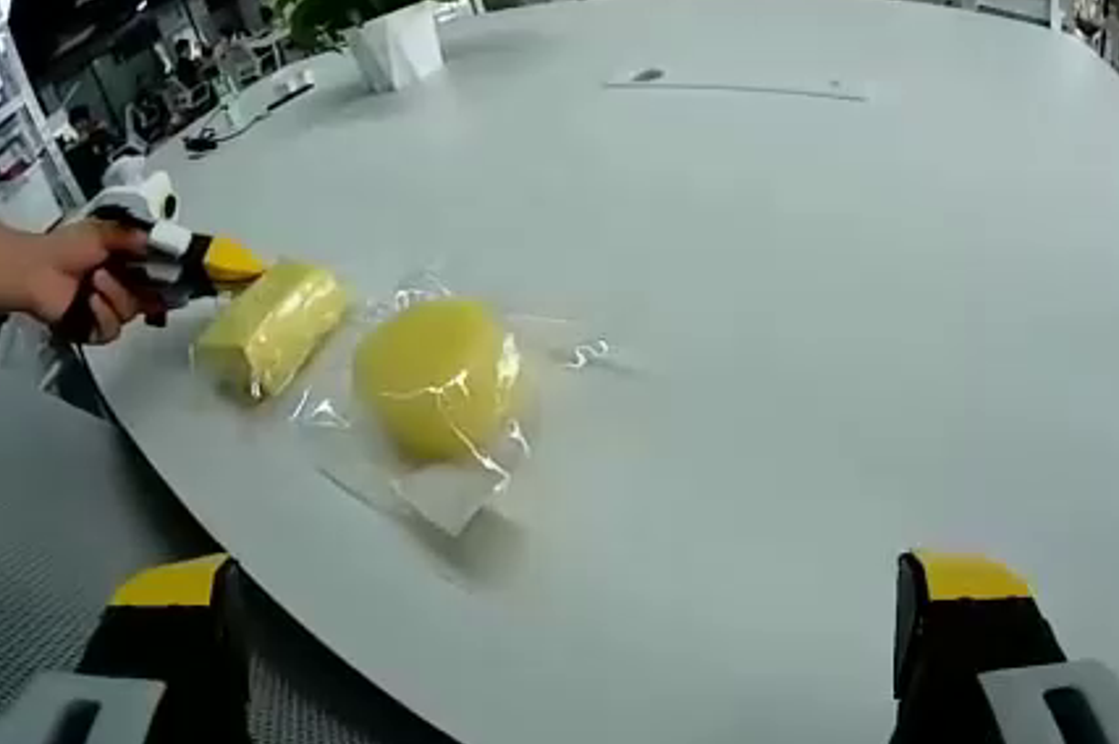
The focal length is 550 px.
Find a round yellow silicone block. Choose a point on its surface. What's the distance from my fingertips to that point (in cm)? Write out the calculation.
Where the fingertips would meet: pixel (616, 546), depth: about 12.8 cm
Round yellow silicone block: pixel (436, 370), depth: about 23.8 cm
Ahead = object depth - fingertip depth = 23.8 - 12.8 = 11.0 cm
Right of the fingertips: about -7.0 cm
Down from the fingertips: about -3.3 cm
Straight-line distance = sqrt(ahead^2 + right^2 + down^2) = sqrt(11.0^2 + (-7.0)^2 + (-3.3)^2) = 13.4 cm
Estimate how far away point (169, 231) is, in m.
0.325
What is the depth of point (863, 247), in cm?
29.5
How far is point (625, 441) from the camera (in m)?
0.237
